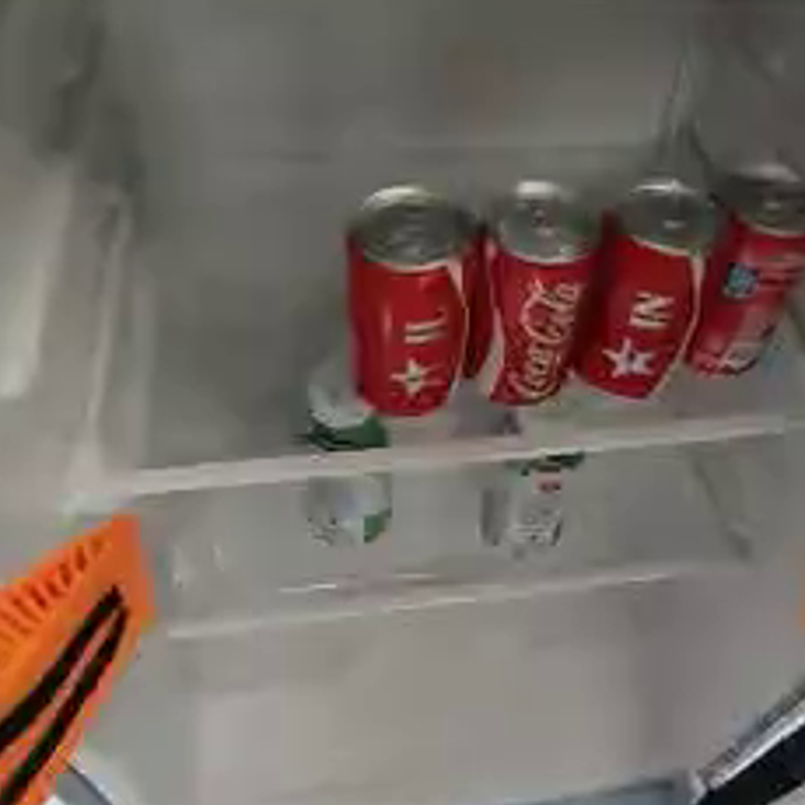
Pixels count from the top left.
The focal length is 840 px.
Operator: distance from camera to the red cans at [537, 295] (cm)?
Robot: around 36.8 centimeters
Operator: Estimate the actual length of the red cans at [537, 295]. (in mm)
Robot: around 107 millimeters
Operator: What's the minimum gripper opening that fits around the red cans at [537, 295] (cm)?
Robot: around 4.4 centimeters
